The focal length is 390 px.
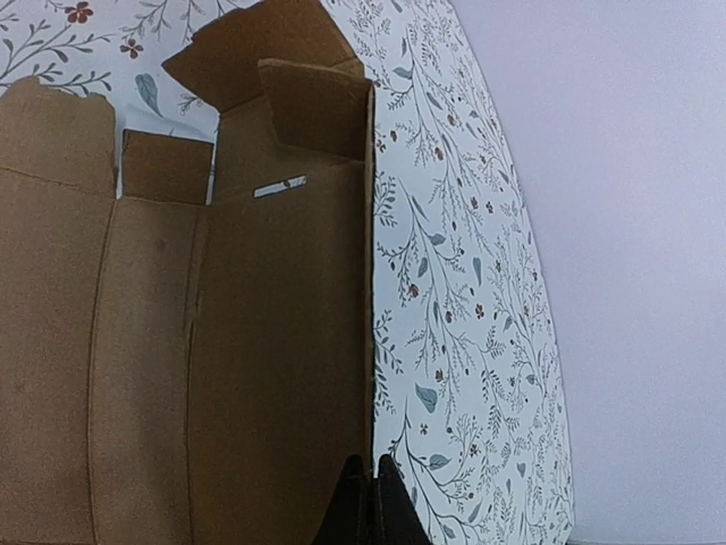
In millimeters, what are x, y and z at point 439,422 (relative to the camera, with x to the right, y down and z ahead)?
(65, 131, 312)

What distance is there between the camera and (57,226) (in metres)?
0.139

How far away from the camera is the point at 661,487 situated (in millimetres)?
440

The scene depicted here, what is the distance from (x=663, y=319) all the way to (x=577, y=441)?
253 millimetres

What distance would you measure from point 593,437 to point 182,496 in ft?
2.046

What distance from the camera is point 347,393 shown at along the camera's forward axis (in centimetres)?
12.8

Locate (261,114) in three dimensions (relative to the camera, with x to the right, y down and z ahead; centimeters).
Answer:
(-5.0, -7.6, 17.4)

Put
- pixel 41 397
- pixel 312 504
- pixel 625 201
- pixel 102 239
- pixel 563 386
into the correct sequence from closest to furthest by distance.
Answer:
pixel 312 504 < pixel 41 397 < pixel 102 239 < pixel 625 201 < pixel 563 386

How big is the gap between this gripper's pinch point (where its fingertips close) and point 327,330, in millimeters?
57

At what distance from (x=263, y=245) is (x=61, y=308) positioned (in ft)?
0.328

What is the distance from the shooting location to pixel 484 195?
0.458 metres

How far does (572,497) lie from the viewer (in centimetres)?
54.9

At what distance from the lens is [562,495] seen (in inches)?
20.05

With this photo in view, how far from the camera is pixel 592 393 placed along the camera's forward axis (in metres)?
0.525

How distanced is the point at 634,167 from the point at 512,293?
26.3 cm

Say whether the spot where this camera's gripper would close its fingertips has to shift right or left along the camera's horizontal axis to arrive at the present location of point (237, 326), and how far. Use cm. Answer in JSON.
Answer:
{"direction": "left", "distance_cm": 5.7}

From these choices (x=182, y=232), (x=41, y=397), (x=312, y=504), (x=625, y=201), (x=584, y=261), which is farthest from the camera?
(x=584, y=261)

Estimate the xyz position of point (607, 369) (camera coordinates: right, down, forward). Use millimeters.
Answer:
(376, 154, 506)

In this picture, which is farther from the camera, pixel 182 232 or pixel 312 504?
pixel 182 232

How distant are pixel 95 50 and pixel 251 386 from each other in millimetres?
207

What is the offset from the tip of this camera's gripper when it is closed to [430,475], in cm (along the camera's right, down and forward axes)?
(5.4, 11.9, 19.9)

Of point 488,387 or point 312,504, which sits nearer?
point 312,504

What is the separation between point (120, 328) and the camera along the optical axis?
15.5 cm

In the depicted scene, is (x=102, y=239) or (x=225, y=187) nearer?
(x=102, y=239)

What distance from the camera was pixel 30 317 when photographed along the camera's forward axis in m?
0.124

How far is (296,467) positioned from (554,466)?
530 mm

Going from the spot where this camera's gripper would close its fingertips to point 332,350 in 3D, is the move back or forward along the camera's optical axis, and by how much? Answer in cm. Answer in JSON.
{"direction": "forward", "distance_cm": 4.3}
